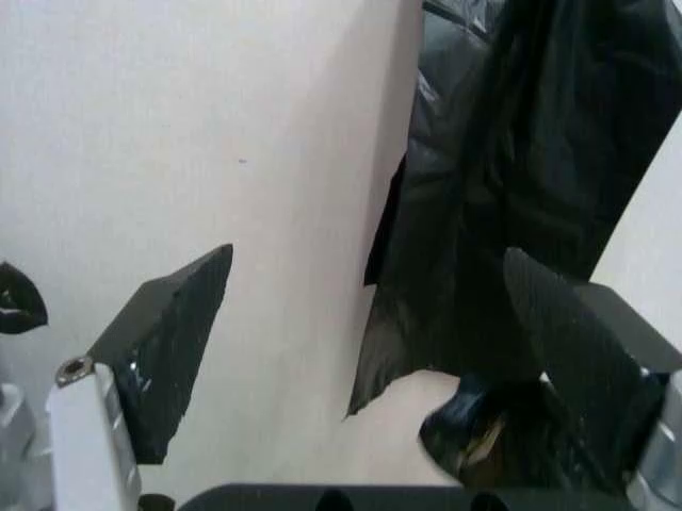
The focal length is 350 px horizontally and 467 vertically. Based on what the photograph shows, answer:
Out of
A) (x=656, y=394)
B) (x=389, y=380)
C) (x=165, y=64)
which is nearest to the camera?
(x=656, y=394)

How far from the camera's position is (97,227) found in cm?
37.2

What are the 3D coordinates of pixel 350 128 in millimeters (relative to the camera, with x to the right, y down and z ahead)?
(12, -111, 391)

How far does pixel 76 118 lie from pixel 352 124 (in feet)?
0.91

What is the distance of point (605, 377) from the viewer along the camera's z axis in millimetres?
83

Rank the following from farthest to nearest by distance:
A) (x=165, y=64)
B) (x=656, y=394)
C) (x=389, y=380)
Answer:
1. (x=389, y=380)
2. (x=165, y=64)
3. (x=656, y=394)

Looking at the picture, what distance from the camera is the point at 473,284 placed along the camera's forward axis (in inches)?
17.81

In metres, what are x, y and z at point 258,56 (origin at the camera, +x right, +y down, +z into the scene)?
(-0.082, -0.153, 0.347)

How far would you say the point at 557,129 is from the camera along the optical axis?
375mm

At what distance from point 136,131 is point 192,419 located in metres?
0.29

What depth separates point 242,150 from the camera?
0.38m

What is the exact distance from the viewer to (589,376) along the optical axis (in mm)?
88

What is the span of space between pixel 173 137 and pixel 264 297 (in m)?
0.17

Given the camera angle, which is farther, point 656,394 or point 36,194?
point 36,194

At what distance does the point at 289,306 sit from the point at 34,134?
0.29m

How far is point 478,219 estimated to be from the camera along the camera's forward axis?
0.43m

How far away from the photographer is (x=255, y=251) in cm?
41.5

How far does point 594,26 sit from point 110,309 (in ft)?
1.88

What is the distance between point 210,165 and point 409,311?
0.851 feet

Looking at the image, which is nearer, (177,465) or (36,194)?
(36,194)

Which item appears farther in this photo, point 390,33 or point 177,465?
point 177,465

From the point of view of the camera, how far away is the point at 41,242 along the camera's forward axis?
366 millimetres

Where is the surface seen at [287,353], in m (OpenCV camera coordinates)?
(-0.071, 0.097, 0.468)
